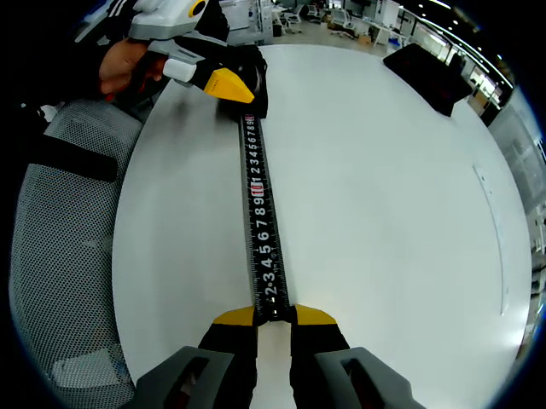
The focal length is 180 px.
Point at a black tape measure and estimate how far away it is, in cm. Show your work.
Pixel: (264, 255)
Endpoints: (245, 220), (275, 216)
Size in the image = √((275 − 245)² + (220 − 216)²) = 30 px
Real size ≈ 2.2 cm
Distance = focal length × real size / size in the image = 180 × 2.2 / 30 = 13.2 cm
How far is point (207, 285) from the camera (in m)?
0.131
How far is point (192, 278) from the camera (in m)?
0.133
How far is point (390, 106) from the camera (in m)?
0.192
